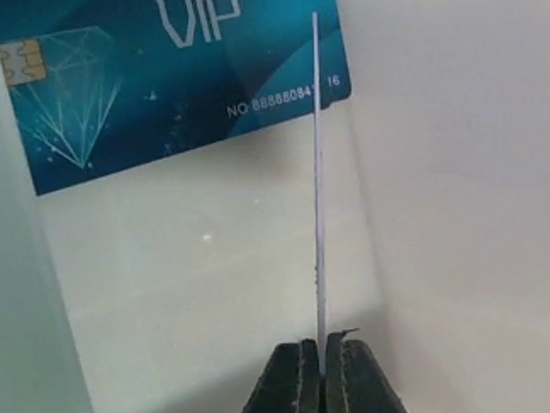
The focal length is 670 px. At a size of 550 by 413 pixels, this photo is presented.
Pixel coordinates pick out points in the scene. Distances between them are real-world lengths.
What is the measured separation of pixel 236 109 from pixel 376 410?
104 mm

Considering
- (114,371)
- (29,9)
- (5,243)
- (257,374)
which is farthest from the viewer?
(257,374)

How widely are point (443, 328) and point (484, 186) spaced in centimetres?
4.7

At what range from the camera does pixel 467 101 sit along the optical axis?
0.486 ft

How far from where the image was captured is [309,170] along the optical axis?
7.18 inches

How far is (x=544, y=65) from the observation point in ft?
0.419

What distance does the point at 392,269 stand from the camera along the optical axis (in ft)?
0.626

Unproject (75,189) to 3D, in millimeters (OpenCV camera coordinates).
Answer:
(-44, -4, 150)

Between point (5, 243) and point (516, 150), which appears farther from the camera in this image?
point (516, 150)

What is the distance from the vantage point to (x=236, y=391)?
17.8 centimetres

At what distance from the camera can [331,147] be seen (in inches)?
7.29

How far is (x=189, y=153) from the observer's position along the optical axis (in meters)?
0.164

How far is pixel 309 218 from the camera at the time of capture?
0.602ft

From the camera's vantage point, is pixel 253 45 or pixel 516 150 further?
pixel 253 45

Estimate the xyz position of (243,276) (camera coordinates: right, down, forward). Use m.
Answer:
(-0.008, 0.017, 0.175)

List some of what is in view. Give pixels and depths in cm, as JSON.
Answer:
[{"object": "white bin", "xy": [482, 65], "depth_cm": 14.1}, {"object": "blue VIP card", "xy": [160, 56], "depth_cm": 15.2}]
